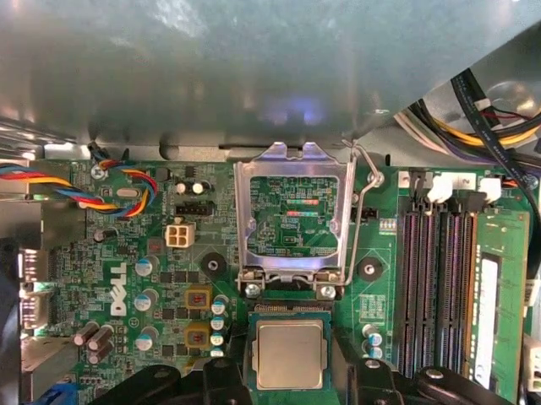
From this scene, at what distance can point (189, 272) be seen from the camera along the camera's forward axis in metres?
0.160

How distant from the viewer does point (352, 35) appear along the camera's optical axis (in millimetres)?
47

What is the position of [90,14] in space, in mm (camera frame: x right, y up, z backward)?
(-24, 25, -43)

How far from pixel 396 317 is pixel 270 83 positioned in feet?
0.441

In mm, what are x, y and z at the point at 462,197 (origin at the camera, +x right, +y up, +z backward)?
(82, 4, -141)

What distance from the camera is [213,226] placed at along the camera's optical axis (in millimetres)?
159

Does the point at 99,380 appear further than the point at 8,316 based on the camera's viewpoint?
Yes

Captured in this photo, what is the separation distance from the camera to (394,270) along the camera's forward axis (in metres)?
0.160

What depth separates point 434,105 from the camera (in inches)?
6.45

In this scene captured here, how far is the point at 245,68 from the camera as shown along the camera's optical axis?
0.061 metres

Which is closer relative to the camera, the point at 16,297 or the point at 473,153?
the point at 16,297

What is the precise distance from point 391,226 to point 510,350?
2.58 inches

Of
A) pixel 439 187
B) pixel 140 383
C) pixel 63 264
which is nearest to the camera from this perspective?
pixel 140 383

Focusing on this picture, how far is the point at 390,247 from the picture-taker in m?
0.159

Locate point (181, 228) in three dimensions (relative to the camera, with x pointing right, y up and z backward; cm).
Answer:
(-4.0, -1.0, -14.9)

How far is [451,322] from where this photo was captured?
154mm

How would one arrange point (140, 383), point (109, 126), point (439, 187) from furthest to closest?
point (439, 187)
point (109, 126)
point (140, 383)

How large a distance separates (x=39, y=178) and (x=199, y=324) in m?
0.098

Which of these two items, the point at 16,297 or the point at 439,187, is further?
the point at 439,187

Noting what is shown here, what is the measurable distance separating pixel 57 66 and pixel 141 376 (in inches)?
3.42

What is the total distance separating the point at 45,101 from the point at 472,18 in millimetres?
97

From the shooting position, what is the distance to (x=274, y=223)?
159 millimetres

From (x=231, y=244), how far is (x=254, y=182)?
31mm
